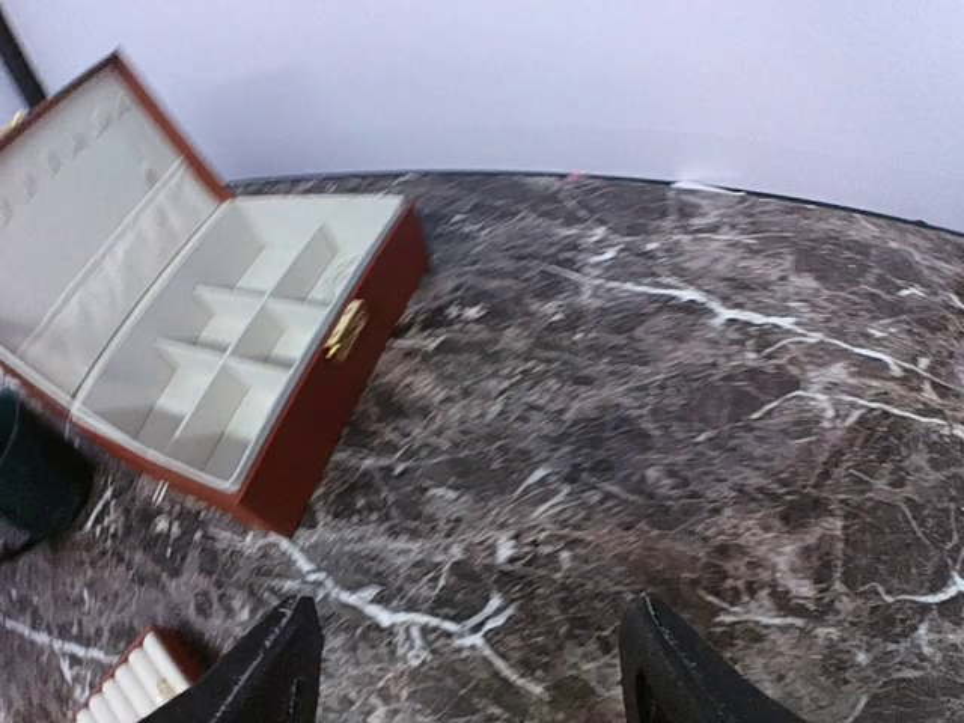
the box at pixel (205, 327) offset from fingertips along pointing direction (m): 0.297
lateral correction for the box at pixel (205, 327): left
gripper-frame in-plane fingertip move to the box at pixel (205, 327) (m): left 0.216 / down 0.053
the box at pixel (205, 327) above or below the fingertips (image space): above
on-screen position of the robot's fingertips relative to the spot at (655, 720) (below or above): above
